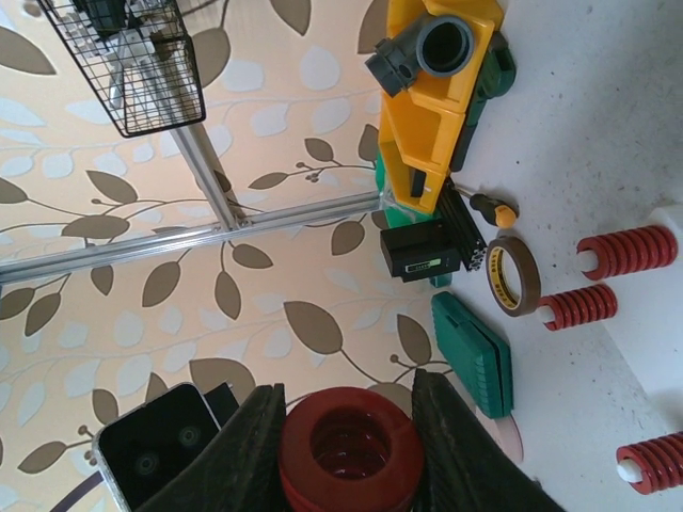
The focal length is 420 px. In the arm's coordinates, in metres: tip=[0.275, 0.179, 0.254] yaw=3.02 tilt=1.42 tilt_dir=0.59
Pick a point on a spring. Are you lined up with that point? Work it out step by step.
Spring: at (589, 304)
Going straight down, the gripper lands at: (342, 397)
Error right in the picture ≈ -0.047 m, after correcting for the viewing angle (in raw pixels, the point is right of the landing spot)
Error up in the picture ≈ -0.223 m, after correcting for the viewing angle (in raw pixels, the point is above the landing spot)
Picture right, in the arm's axes = (cos(yaw), sin(yaw)) = (cos(3.02), sin(3.02)) = (-0.993, 0.121)
Picture up, in the arm's axes = (-sin(yaw), cos(yaw)) = (-0.121, -0.993)
Move = error right × picture right + error up × picture up = -0.047 × (-0.993, 0.121) + (-0.223) × (-0.121, -0.993) = (0.074, 0.216) m
Target = tip + move = (0.275, 0.179) + (0.074, 0.216) = (0.349, 0.395) m
Length of the move = √(0.074² + 0.216²) = 0.228 m
Lined up (within 0.02 m)? 0.228 ≥ 0.02, so no
